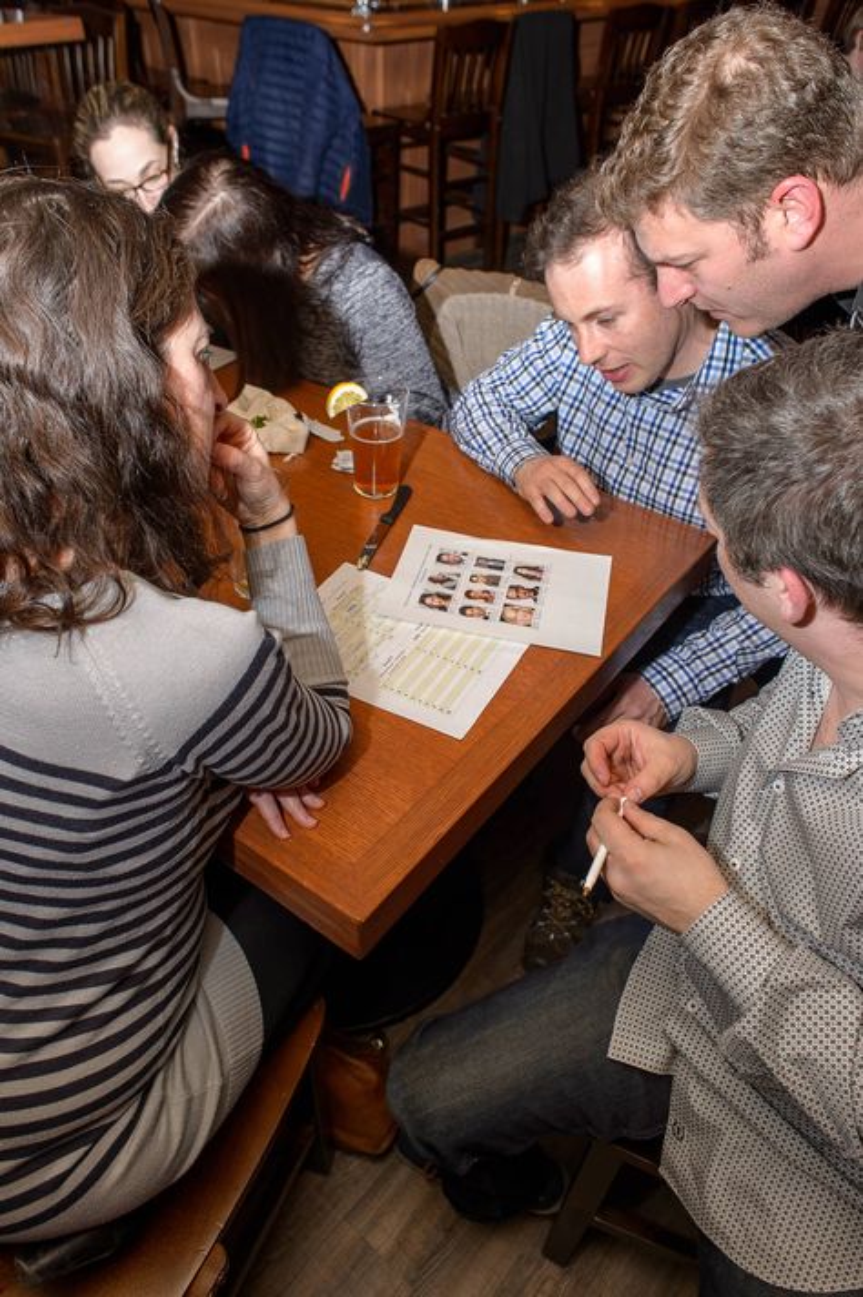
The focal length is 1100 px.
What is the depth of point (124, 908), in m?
0.95
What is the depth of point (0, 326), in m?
0.84
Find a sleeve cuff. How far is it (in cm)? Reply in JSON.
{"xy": [736, 949], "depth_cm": 93.9}
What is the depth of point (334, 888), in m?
0.95
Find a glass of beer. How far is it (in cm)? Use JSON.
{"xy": [377, 441], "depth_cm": 133.8}
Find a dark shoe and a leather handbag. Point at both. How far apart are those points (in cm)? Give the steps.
Dark shoe: at (507, 1186), depth ≈ 128.5 cm
Leather handbag: at (355, 1092), depth ≈ 129.6 cm
Gap in the image plane ≈ 20.7 cm
Depth gap = 129.6 - 128.5 = 1.1 cm
Distance = sqrt(gap in the image plane^2 + depth gap^2) = sqrt(20.7^2 + 1.1^2) = 20.7 cm
